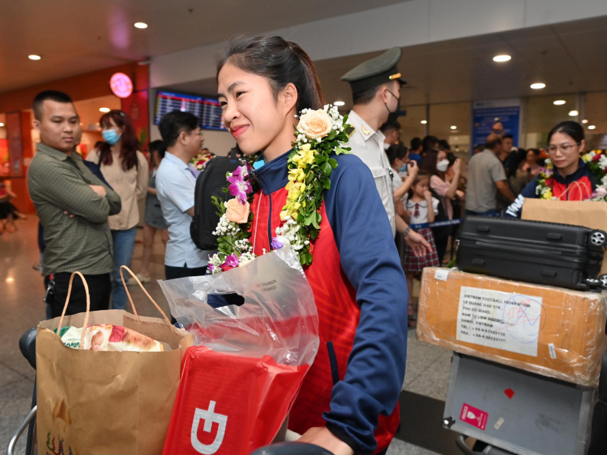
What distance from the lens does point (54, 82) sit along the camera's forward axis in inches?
462

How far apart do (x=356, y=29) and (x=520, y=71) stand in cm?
293

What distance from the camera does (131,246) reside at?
4083 millimetres

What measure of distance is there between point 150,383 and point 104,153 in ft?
12.7

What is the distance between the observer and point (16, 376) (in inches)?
124

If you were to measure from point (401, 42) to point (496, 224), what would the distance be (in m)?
4.75

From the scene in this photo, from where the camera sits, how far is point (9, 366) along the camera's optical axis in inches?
130

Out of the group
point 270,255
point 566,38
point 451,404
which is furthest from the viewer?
point 566,38

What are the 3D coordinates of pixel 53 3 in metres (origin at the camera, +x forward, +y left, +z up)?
(6.31, 3.33, 2.98)

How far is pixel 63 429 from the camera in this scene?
88 cm

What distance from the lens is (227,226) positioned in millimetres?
1312

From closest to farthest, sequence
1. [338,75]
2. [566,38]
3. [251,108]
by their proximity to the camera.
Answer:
[251,108], [566,38], [338,75]

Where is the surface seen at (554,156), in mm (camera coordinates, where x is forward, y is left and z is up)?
(2682, -1440, 407)

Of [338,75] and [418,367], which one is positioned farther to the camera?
[338,75]

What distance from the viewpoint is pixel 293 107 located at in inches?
46.3

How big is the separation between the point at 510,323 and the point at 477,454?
724 mm

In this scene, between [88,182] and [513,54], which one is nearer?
[88,182]

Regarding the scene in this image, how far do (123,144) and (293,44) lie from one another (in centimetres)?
349

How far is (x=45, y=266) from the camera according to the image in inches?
91.2

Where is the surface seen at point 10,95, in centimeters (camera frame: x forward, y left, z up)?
(1367, 845, 380)

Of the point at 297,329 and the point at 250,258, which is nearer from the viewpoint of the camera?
the point at 297,329

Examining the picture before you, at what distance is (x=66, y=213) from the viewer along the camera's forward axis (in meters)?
2.31

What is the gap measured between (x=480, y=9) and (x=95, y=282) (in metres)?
5.28
